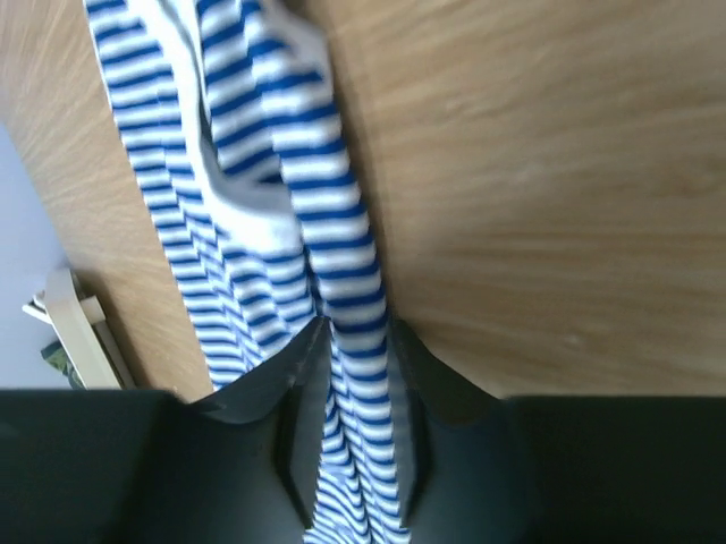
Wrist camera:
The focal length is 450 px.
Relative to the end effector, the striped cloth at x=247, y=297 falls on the left.
